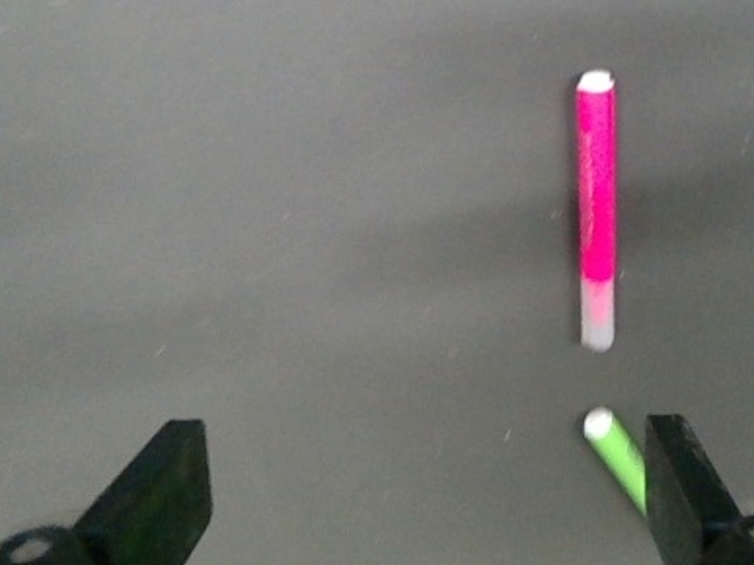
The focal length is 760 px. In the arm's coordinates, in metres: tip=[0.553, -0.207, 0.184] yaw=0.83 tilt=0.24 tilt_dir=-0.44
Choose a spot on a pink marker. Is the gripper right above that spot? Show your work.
Pink marker: pixel (595, 94)
Spot straight below the gripper: (423, 194)
Error right in the image: about 0.074 m
Error up in the image: about 0.045 m
Image right, in the arm's axes = (cos(yaw), sin(yaw)) = (cos(0.83), sin(0.83)) = (0.675, 0.738)
Image up, in the arm's axes = (-sin(yaw), cos(yaw)) = (-0.738, 0.675)
Move = error right * image right + error up * image up = 0.074 * (0.675, 0.738) + 0.045 * (-0.738, 0.675) = (0.017, 0.085) m
Goal = tip + move = (0.553, -0.207) + (0.017, 0.085) = (0.570, -0.122) m
Distance to move = sqrt(0.017^2 + 0.085^2) = 0.087 m
Lined up (within 0.02 m)? 0.087 >= 0.02, so no
